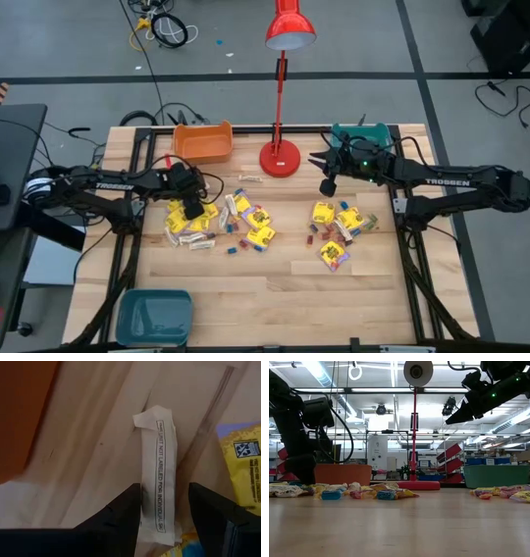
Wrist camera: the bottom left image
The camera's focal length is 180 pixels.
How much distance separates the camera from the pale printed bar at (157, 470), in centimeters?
~10cm
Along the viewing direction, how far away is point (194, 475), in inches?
~4in
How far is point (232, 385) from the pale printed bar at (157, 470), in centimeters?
~7cm
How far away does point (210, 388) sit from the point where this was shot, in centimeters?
~10cm
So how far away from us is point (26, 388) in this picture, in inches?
~5in
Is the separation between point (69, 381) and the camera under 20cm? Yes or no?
yes
